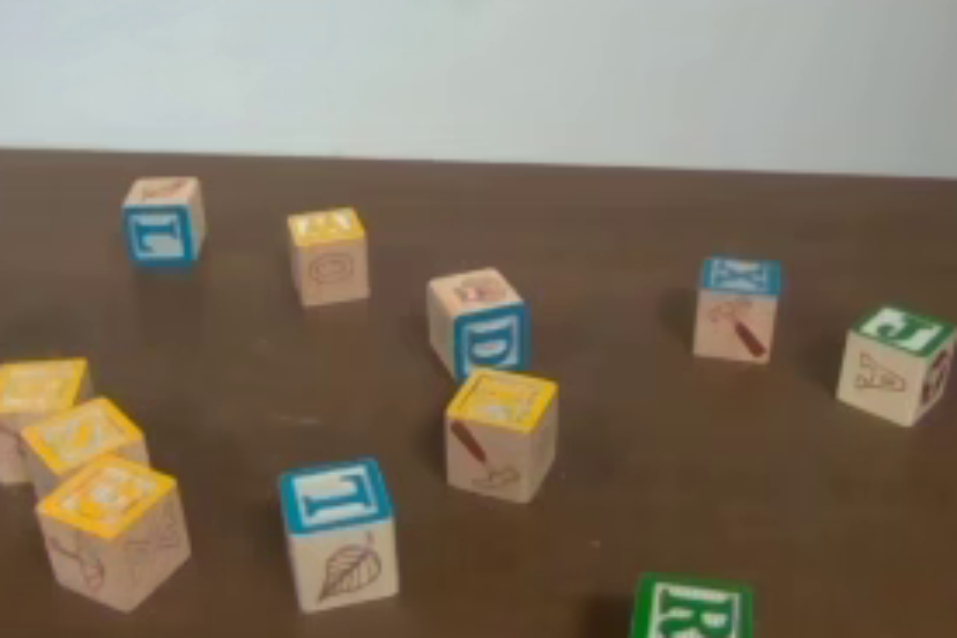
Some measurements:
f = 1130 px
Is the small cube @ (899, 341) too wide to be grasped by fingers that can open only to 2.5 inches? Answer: Nope.
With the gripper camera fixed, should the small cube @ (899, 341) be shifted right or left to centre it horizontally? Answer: left
